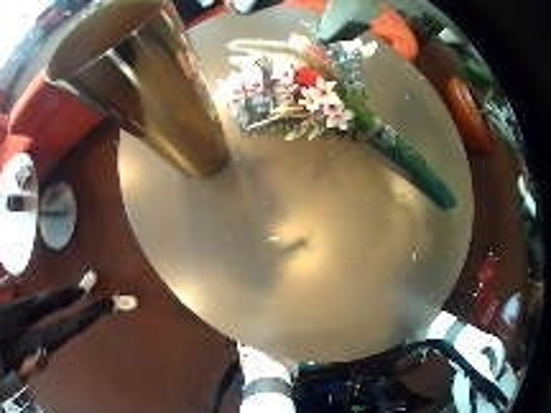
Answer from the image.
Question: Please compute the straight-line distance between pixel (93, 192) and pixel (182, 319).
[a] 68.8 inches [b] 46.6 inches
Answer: b

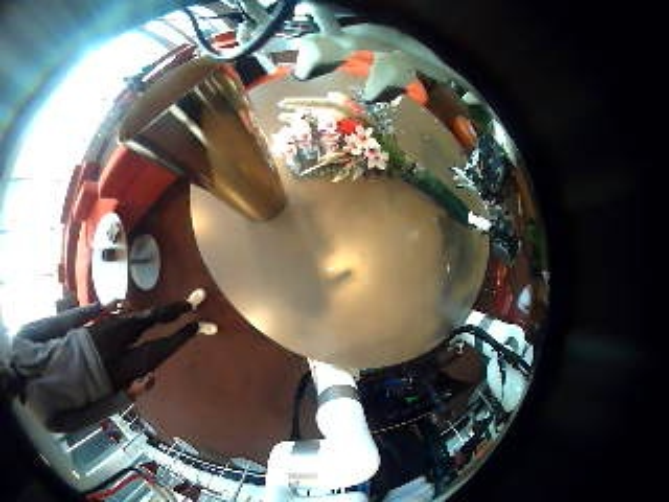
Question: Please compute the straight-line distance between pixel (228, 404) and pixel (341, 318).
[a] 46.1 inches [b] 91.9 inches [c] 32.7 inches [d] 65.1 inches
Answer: d

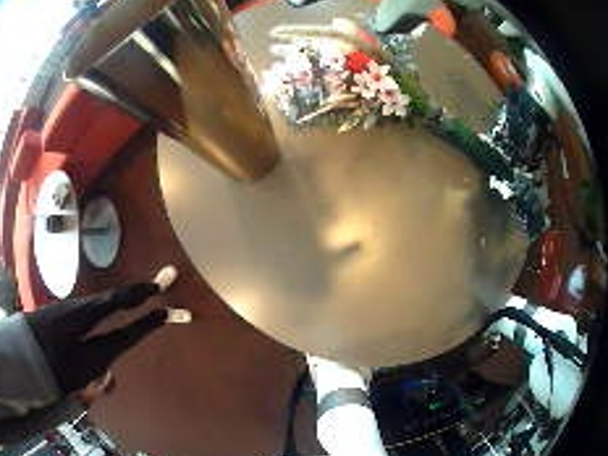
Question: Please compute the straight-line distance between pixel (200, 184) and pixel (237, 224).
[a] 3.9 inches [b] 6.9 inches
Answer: a

